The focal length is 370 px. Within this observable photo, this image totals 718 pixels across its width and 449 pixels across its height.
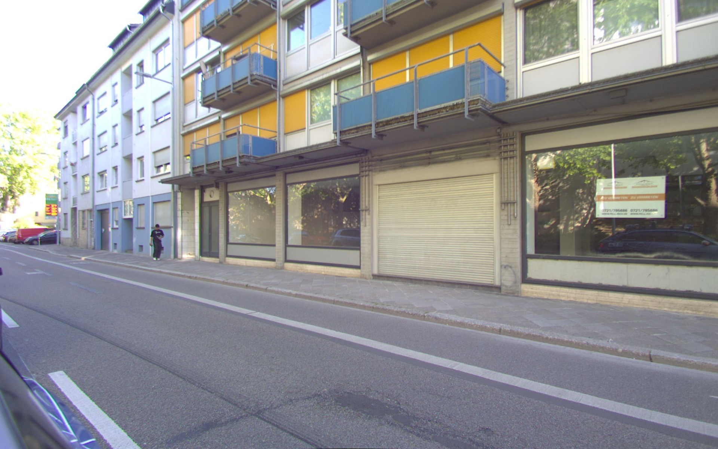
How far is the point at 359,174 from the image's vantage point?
1085cm

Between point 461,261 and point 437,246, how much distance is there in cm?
69

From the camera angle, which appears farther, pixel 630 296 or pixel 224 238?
pixel 224 238

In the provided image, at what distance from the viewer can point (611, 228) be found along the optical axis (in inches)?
696

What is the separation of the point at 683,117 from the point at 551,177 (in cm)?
604

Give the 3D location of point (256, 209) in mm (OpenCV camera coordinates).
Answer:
(-4391, -598, 16938)

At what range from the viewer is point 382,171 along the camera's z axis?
1026 centimetres

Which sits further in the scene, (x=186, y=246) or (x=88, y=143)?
(x=88, y=143)

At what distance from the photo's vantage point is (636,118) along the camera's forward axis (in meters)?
6.58

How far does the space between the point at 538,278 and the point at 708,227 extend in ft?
46.7

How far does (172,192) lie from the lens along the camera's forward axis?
18498mm

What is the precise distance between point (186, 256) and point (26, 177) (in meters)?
78.2

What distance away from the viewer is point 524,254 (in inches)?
307

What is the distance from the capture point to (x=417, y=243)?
952cm

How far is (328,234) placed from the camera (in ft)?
66.6

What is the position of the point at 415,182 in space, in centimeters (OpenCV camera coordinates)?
(160, -102, 960)

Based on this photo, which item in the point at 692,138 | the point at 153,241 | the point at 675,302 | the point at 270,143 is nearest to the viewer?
the point at 675,302

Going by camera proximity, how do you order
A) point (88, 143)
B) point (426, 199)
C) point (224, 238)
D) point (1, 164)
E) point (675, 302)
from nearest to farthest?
point (675, 302) < point (426, 199) < point (224, 238) < point (88, 143) < point (1, 164)

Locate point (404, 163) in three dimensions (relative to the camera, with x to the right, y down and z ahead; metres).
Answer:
(1.33, -1.53, 9.82)

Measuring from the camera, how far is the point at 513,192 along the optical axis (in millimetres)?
7893

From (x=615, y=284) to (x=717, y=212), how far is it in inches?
558

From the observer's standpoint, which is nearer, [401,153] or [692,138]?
[692,138]

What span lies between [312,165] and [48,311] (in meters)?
7.51
